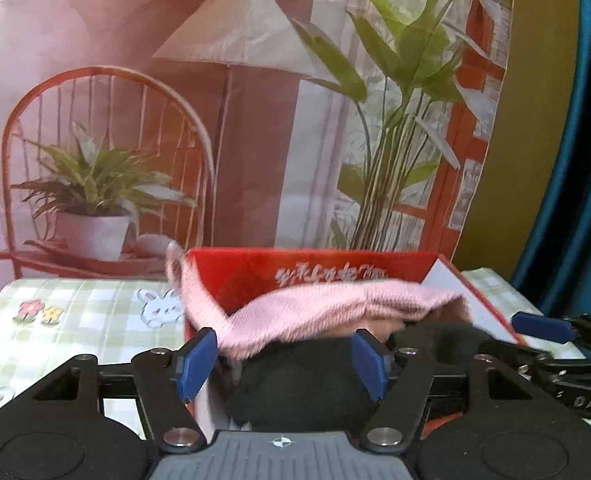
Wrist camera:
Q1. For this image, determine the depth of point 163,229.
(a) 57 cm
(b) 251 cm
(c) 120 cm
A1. a

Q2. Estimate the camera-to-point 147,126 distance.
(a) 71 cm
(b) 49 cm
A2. b

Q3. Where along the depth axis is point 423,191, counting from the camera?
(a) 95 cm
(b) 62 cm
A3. b

